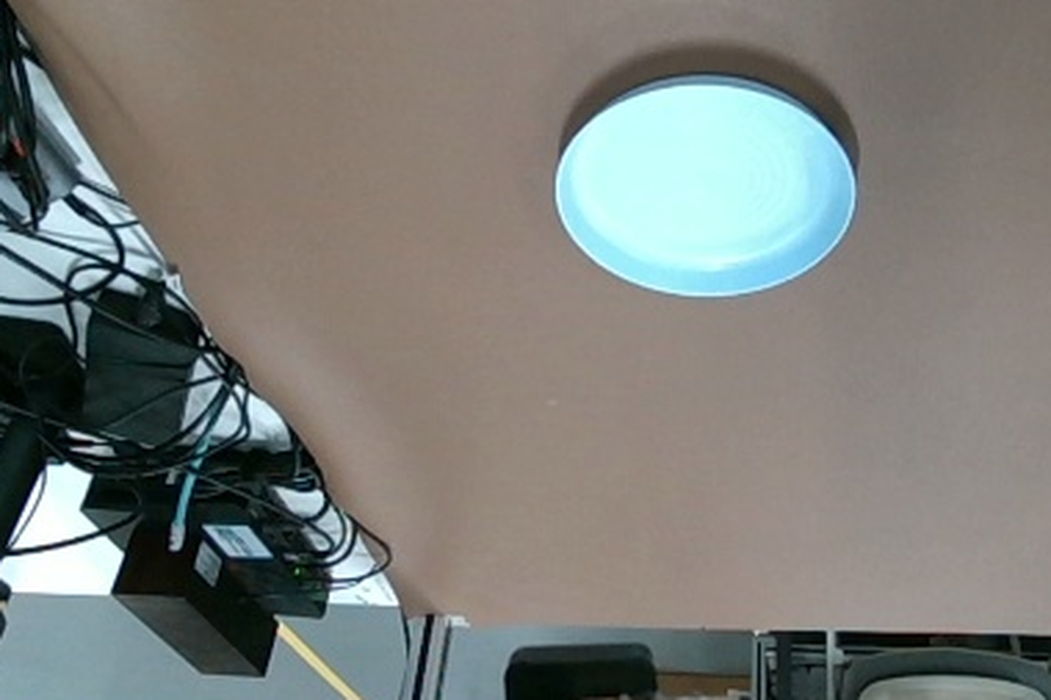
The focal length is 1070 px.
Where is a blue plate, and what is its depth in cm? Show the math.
Location: (706, 186)
Edges: (557, 186), (856, 186)
Size in pixels = 856 − 557 = 299 px
Real size ≈ 18.9 cm
Distance = focal length × real size / size in pixels = 1070 × 18.9 / 299 = 67.6 cm
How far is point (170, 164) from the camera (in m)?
0.725
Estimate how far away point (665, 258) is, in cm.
75.6
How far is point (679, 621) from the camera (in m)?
1.307
